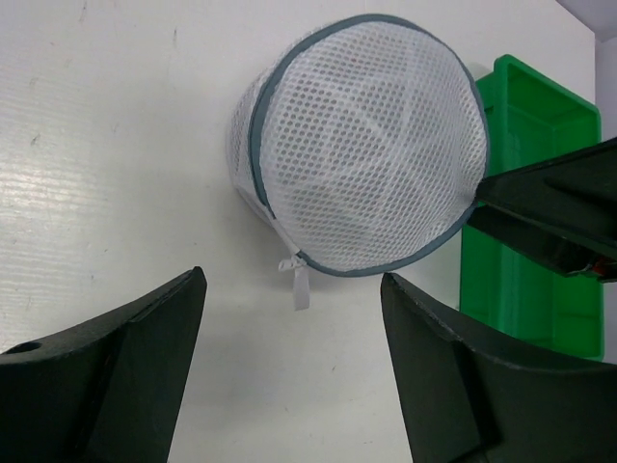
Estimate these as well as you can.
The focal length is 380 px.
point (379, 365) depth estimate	396 mm
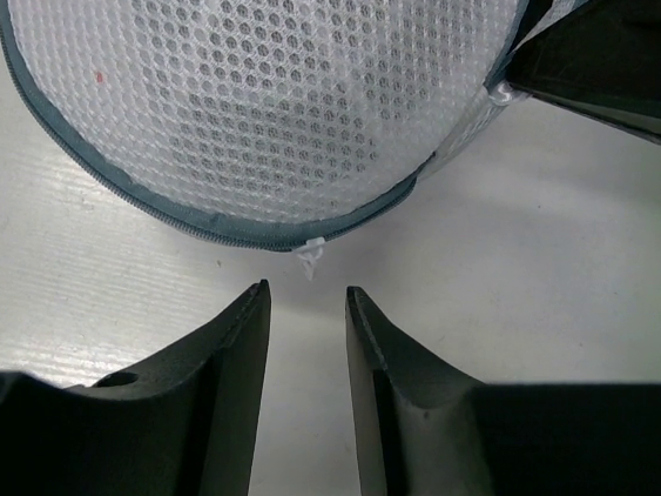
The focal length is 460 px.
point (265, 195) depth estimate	137 mm
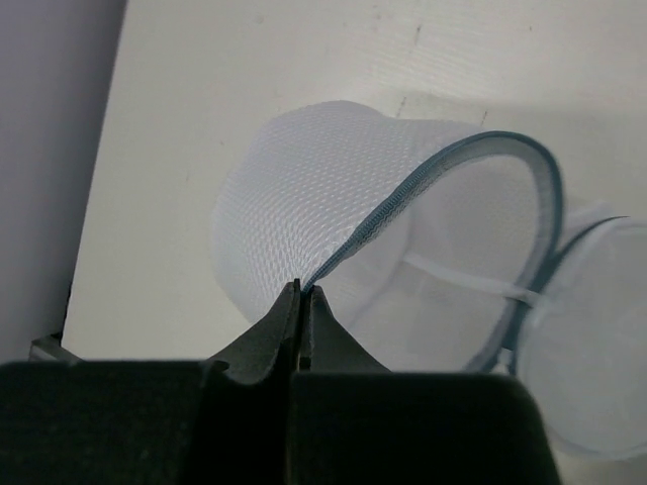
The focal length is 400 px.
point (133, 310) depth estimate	435 mm
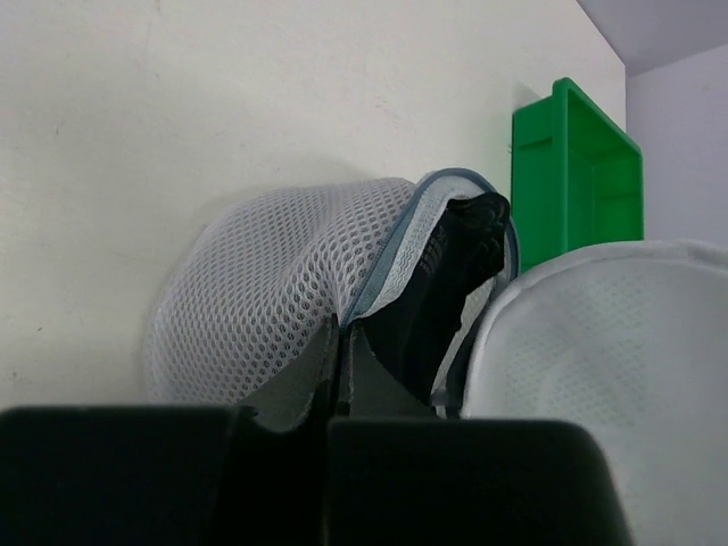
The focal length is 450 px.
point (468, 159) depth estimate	421 mm
